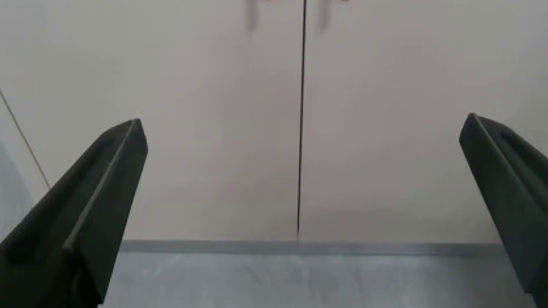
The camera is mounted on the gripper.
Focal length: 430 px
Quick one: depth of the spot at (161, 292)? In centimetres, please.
I'd estimate 83.9 centimetres.
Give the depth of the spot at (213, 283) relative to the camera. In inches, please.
33.6 inches from the camera.
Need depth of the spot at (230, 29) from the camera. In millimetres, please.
495 millimetres, roughly.
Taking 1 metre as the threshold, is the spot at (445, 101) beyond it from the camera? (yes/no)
no
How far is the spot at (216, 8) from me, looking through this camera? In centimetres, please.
It's roughly 47.7 centimetres from the lens.
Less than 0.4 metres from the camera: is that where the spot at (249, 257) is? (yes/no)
no
